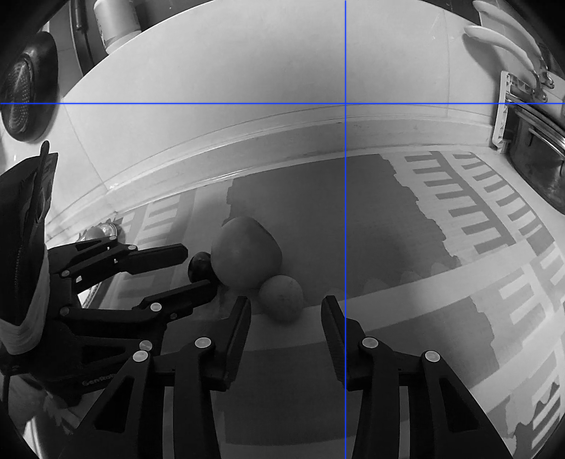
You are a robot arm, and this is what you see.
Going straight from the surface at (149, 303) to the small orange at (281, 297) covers 78 mm.
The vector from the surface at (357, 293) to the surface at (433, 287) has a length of 57 mm.
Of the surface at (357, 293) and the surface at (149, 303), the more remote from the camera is the surface at (357, 293).
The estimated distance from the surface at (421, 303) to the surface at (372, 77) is 272 mm.
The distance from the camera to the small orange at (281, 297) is 122 mm.
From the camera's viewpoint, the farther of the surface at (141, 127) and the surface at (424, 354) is the surface at (141, 127).
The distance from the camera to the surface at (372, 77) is 206 mm.
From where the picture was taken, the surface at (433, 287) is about 126 mm away.
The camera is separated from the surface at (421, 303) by 121 mm.
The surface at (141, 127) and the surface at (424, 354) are 364 mm apart.
